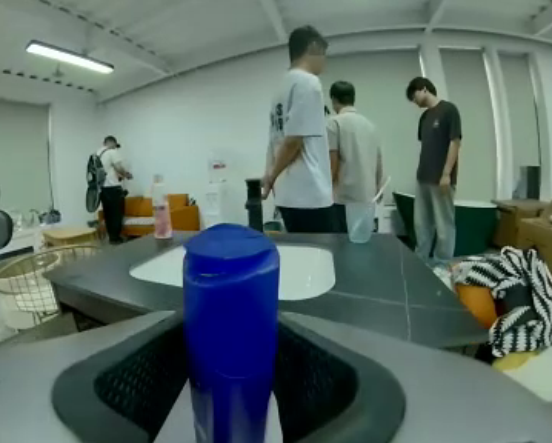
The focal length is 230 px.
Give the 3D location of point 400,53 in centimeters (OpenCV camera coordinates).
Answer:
(174.5, -216.1, 254.0)

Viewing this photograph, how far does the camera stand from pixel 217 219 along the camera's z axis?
9.920 feet

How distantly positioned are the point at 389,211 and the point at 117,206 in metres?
3.751

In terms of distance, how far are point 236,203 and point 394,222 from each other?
2.111 m

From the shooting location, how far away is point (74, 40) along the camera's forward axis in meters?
1.605

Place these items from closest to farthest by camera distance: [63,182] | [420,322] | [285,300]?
1. [420,322]
2. [285,300]
3. [63,182]

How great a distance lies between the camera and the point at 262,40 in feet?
8.658

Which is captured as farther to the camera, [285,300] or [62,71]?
[62,71]

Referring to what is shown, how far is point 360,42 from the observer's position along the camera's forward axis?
2561mm

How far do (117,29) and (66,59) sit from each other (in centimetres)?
73.3

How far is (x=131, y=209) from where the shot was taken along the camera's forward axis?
3.451 m

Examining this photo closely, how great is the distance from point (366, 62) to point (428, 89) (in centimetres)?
139.9

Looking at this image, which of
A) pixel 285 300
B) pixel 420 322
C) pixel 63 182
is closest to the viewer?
pixel 420 322

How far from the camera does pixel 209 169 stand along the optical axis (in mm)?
3024

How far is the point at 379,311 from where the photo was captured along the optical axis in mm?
320

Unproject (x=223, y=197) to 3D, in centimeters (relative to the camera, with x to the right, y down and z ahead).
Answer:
(-69.5, -31.8, 303.6)

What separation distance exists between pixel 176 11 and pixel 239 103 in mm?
1488

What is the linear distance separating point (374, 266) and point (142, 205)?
382.2 cm

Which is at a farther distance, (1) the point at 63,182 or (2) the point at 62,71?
(1) the point at 63,182

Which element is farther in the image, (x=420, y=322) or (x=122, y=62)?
(x=122, y=62)

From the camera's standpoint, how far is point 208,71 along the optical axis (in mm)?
3049

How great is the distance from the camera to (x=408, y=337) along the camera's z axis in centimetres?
26.0

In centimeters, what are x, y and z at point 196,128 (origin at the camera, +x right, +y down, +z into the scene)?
(-121.2, -144.7, 326.9)
